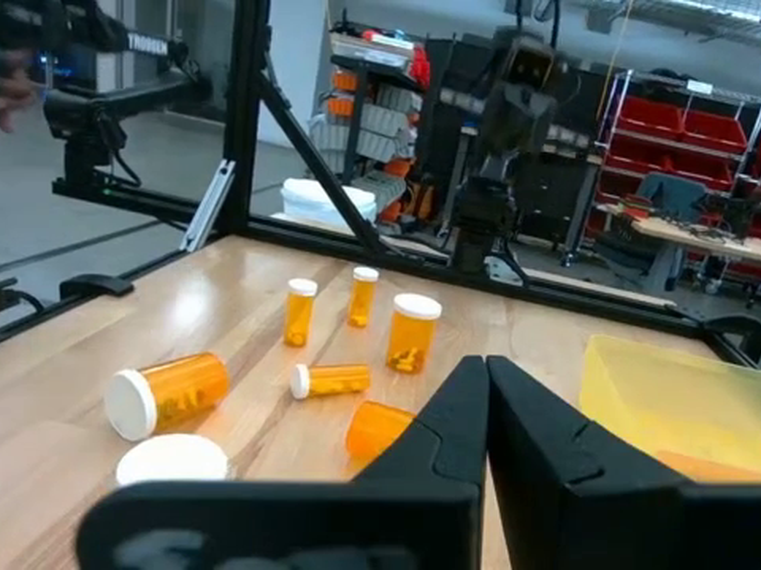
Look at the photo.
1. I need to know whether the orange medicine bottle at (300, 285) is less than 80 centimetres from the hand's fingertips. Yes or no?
Yes.
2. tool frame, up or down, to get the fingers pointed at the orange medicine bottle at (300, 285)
Down.
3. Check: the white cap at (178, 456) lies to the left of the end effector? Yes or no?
Yes.
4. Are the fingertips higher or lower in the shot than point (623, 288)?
Lower.
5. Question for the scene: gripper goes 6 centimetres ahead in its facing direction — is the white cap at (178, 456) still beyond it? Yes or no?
Yes.
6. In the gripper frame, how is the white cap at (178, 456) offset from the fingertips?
Left: 12.6 centimetres, down: 9.7 centimetres, forward: 9.3 centimetres.
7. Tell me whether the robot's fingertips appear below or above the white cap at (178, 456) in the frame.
Above.
